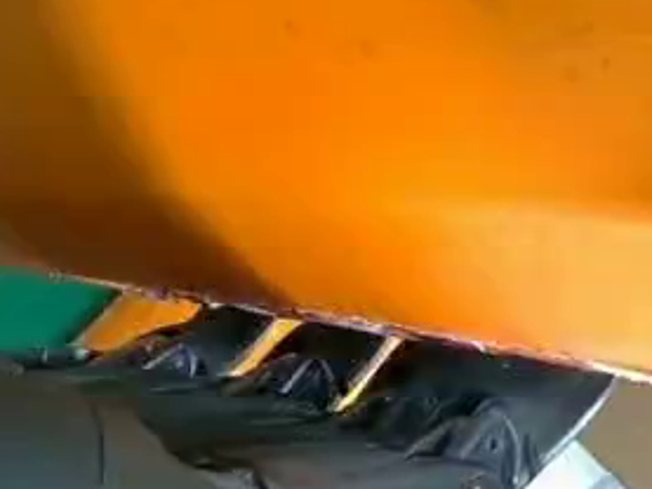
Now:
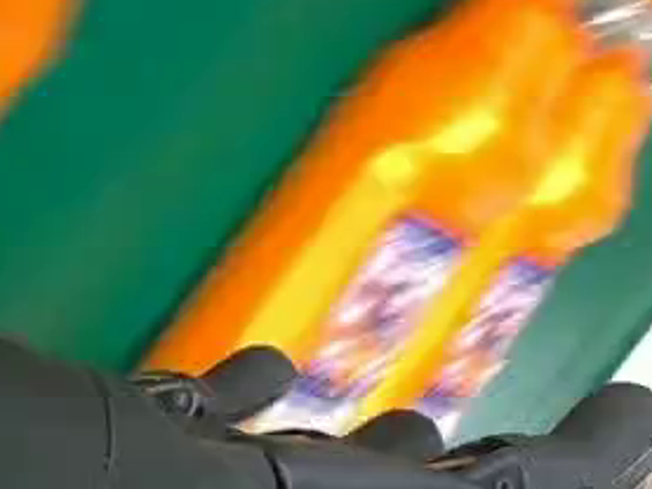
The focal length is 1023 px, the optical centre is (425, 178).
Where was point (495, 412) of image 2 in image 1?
out of view
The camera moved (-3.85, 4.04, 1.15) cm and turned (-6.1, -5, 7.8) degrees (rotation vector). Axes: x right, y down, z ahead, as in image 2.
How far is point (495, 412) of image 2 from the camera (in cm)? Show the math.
In image 1: out of view, so can't triangulate
Estimated depth ≈ 69.4 cm
